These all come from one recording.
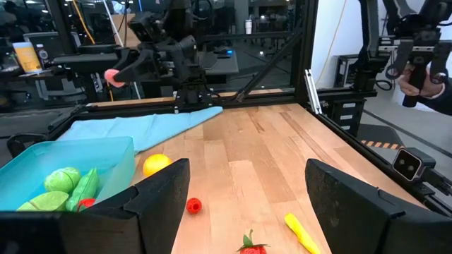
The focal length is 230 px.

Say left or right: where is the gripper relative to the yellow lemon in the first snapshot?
Right.
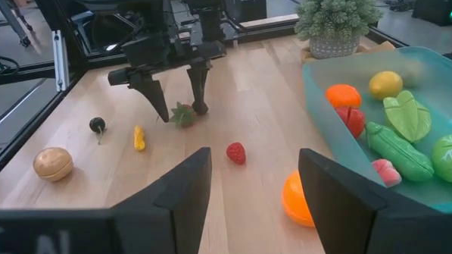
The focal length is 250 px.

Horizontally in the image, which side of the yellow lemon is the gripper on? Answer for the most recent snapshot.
Left.
